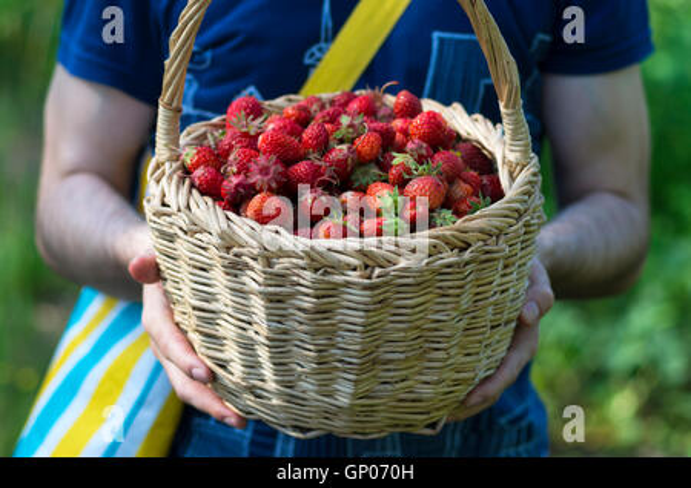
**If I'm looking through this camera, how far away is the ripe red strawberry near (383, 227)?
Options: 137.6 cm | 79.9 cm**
79.9 cm

